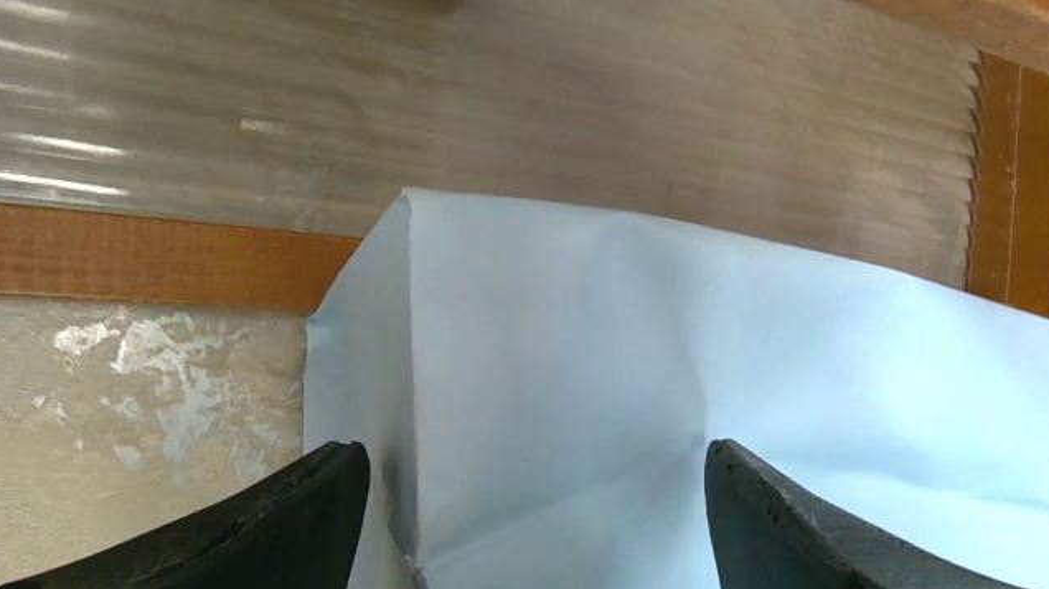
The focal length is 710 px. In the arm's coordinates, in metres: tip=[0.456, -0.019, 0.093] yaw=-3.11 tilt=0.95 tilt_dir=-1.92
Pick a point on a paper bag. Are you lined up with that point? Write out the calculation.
Paper bag: pixel (551, 339)
Where the gripper would land if lowered straight down: (533, 452)
Gap right in the image ≈ -0.004 m
Gap up in the image ≈ 0.023 m
Image right, in the arm's axes = (cos(yaw), sin(yaw)) = (cos(-3.11), sin(-3.11)) = (-1.000, -0.032)
Image up, in the arm's axes = (-sin(yaw), cos(yaw)) = (0.032, -1.000)
Move = gap right · image right + gap up · image up = -0.004 · (-1.000, -0.032) + 0.023 · (0.032, -1.000) = (0.005, -0.023) m
Goal = tip + move = (0.456, -0.019) + (0.005, -0.023) = (0.461, -0.042) m
Distance to move = √(0.005² + (-0.023)²) = 0.024 m
Lined up (within 0.02 m)? 0.024 ≥ 0.02, so no
